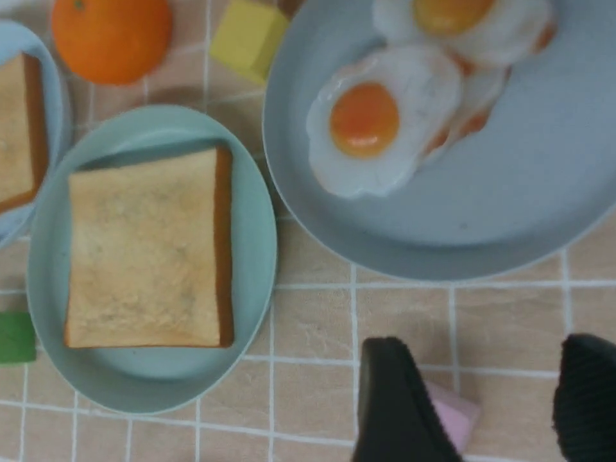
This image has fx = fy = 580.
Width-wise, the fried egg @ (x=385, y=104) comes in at nine centimetres.
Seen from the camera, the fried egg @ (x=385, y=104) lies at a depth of twenty-nine centimetres.
